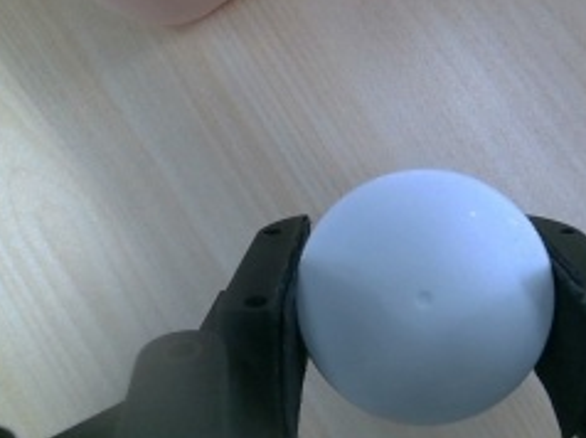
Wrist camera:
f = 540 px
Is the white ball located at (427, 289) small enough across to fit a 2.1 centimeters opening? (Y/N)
N
